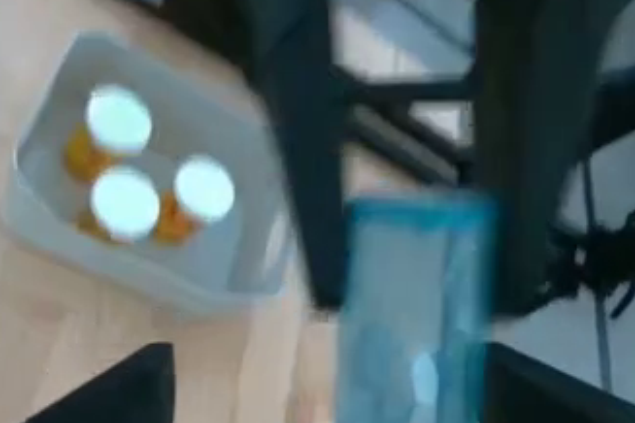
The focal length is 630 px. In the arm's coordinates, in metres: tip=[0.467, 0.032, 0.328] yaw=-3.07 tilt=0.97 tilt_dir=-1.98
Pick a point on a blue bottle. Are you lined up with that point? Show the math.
Blue bottle: at (408, 392)
Going straight down, the gripper lands at: (328, 373)
Offset right in the picture ≈ 0.000 m
Offset up in the picture ≈ -0.007 m
Picture right, in the arm's axes = (cos(yaw), sin(yaw)) = (cos(-3.07), sin(-3.07)) = (-0.997, -0.072)
Picture up, in the arm's axes = (-sin(yaw), cos(yaw)) = (0.072, -0.997)
Move = offset right × picture right + offset up × picture up = 0.000 × (-0.997, -0.072) + (-0.007) × (0.072, -0.997) = (-0.001, 0.007) m
New position = tip + move = (0.467, 0.032) + (-0.001, 0.007) = (0.466, 0.039) m
Distance to move = √((-0.001)² + 0.007²) = 0.007 m
Lined up (within 0.02 m)? 0.007 < 0.02, so yes
